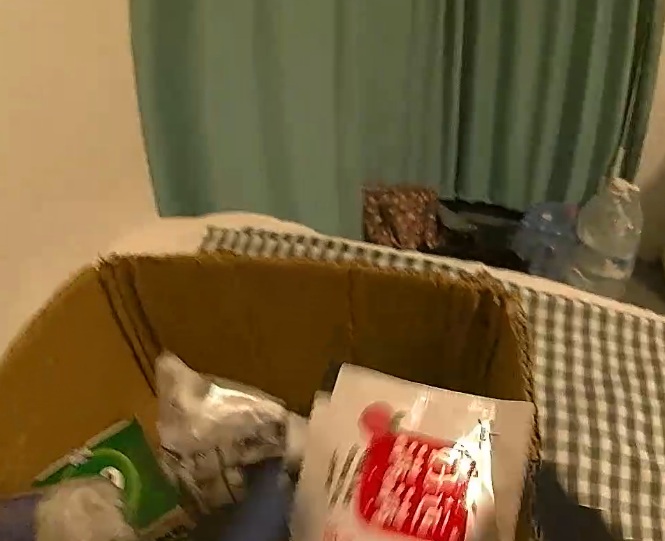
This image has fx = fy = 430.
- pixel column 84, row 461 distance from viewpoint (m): 0.204
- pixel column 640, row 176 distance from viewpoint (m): 1.483
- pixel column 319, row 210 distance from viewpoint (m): 1.112
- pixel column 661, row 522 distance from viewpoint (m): 0.188
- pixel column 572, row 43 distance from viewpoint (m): 1.443
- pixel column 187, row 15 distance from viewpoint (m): 0.592
